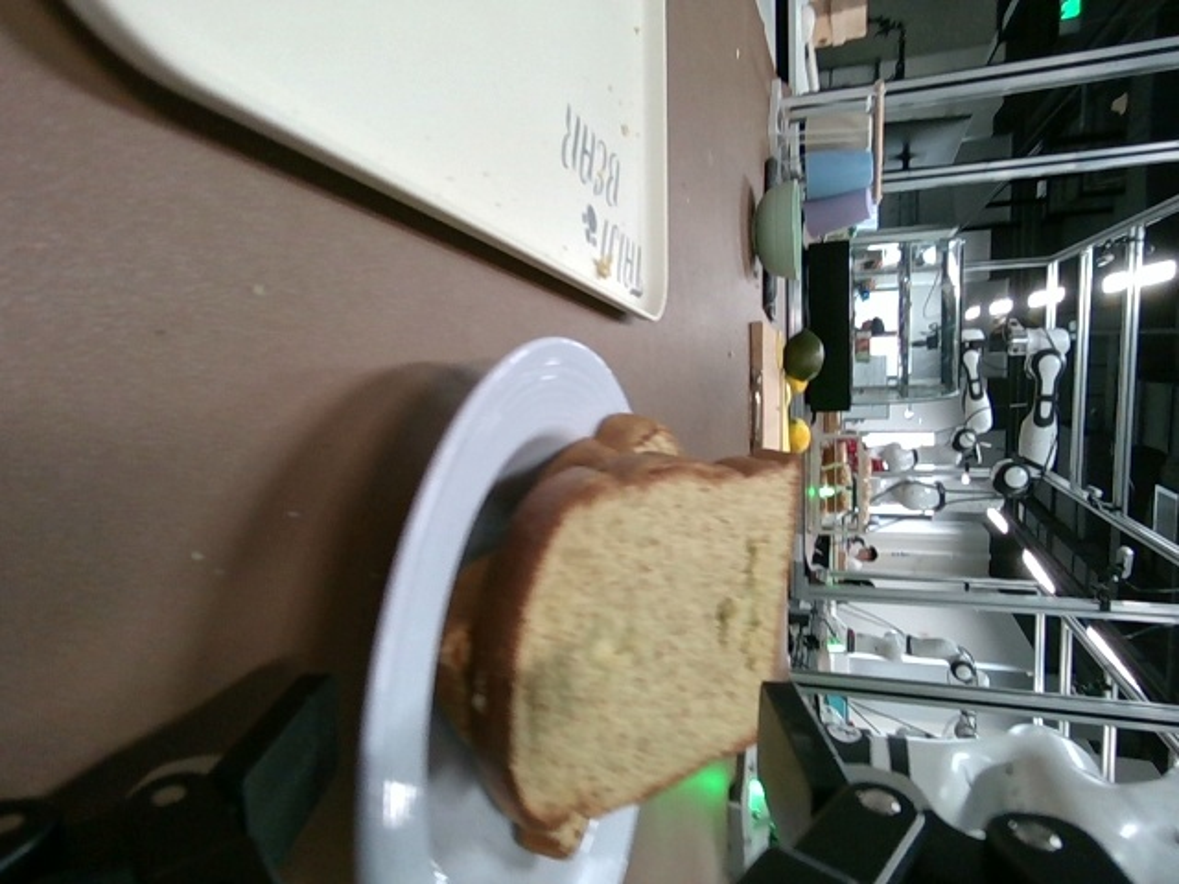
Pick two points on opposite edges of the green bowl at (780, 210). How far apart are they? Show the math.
Actual size ≈ 11.9 cm
Edges: (778, 185), (778, 275)
Size in pixels = 275 - 185 = 90 px
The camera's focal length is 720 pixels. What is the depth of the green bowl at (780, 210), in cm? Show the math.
Depth = focal length · actual size / size in pixels = 720 · 11.9 / 90 = 95.2 cm
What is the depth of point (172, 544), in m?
0.134
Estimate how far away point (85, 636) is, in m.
0.119
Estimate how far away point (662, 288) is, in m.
0.442
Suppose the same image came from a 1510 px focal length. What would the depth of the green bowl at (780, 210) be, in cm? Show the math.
Depth = focal length · actual size / size in pixels = 1510 · 11.9 / 90 = 199.7 cm
